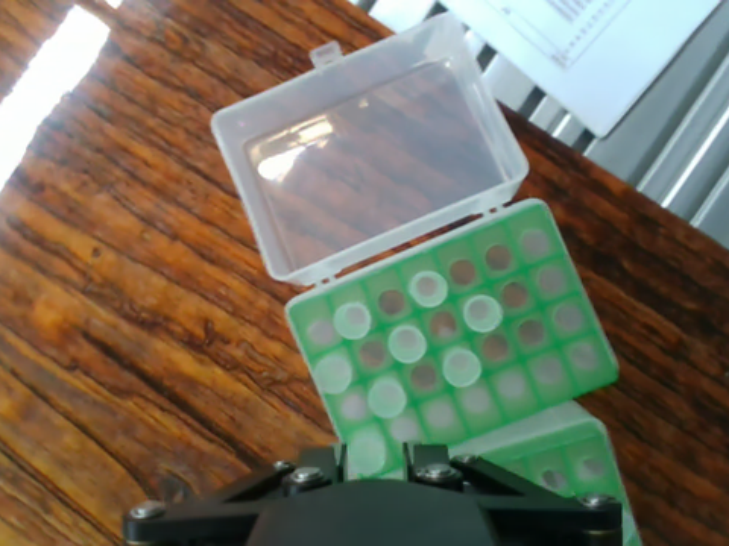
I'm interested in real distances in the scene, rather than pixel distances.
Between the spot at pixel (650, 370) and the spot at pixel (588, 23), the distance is 21.6 centimetres.
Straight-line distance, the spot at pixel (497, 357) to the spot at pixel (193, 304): 22.1 centimetres.
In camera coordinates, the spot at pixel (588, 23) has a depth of 41.4 centimetres.
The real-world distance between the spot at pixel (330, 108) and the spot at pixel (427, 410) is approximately 17.9 centimetres.
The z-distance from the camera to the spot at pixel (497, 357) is 29.0 centimetres.
